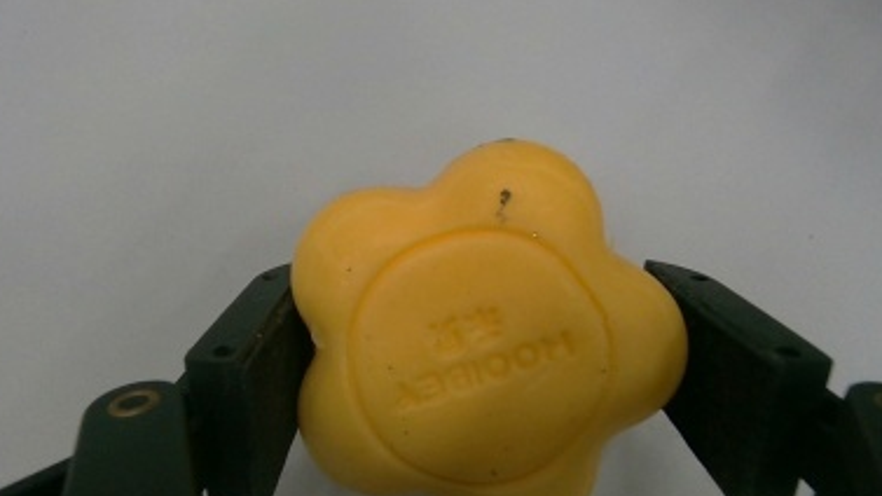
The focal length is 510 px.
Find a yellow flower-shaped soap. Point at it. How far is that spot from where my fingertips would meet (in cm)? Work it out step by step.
Where the fingertips would meet: pixel (466, 300), depth: about 11.4 cm
Yellow flower-shaped soap: pixel (497, 333), depth: about 6.7 cm
Forward = object depth - fingertip depth = 6.7 - 11.4 = -4.7 cm
Right of the fingertips: about 0.0 cm
Down from the fingertips: about 0.1 cm
Distance = sqrt(forward^2 + right^2 + down^2) = sqrt((-4.7)^2 + 0.0^2 + 0.1^2) = 4.7 cm
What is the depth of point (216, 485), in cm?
6.8
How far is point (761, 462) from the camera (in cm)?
6.8
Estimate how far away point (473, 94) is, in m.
0.140
